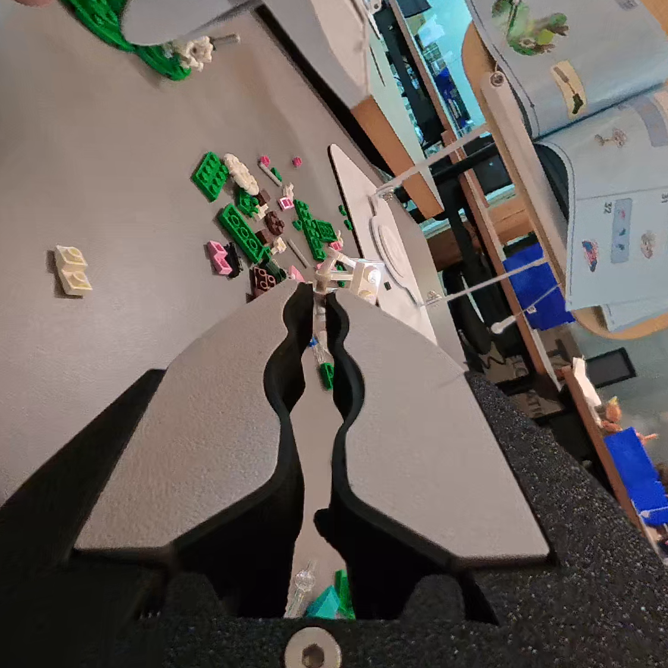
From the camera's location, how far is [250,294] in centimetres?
25.2

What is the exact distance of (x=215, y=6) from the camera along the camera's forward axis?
0.132 meters

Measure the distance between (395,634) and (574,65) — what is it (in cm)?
50.3

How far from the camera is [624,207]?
0.417m

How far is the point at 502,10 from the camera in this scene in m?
0.445

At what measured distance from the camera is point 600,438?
1.528m

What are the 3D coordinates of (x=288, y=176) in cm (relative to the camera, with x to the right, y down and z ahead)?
(-3.6, -12.1, 36.5)

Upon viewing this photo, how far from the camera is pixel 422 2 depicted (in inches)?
147.57

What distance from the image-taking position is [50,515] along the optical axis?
6.6cm

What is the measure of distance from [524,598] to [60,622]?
0.055 metres

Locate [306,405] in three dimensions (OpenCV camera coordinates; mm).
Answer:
(-16, 39, 261)

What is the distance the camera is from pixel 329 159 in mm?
481

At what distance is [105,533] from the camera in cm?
6.4

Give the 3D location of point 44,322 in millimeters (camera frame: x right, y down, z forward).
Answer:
(-88, -4, 142)
